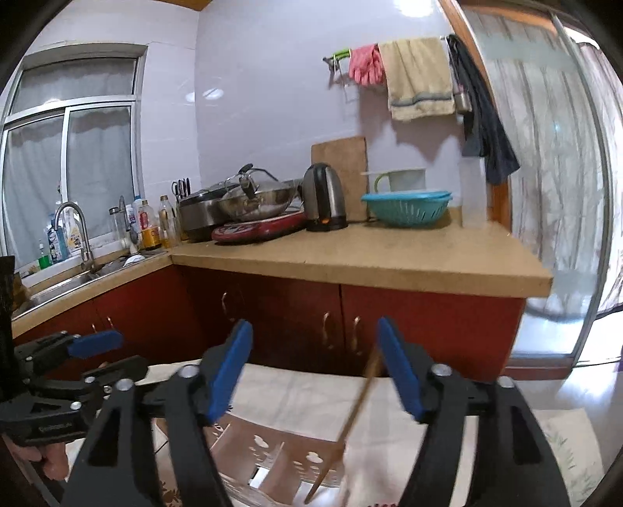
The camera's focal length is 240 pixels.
Question: Guess how far the spot at pixel (463, 328) is from the lens. A rough figure will do.
Answer: about 14 inches

Question: Measured from the camera, is the spot at pixel (481, 154) farther than the spot at pixel (163, 170)? Answer yes or no.
Answer: no

Question: Now determine: the spot at pixel (480, 109) or the spot at pixel (186, 106), which is farther from the camera?
Answer: the spot at pixel (186, 106)

Question: Give an estimate of the distance between the spot at pixel (186, 106) and the spot at pixel (463, 328). A rough figure will do.
Answer: about 77 inches

Question: Who's closer to the camera, the spot at pixel (278, 240) or the spot at pixel (337, 245)?
Answer: the spot at pixel (337, 245)

Question: In the actual world, the spot at pixel (480, 109) is how far from the spot at pixel (481, 154)? A rough figure will do.
Answer: about 6 inches

Question: How far is the spot at pixel (163, 170) from the spot at pixel (337, 245)? A rough figure will do.
Answer: about 53 inches

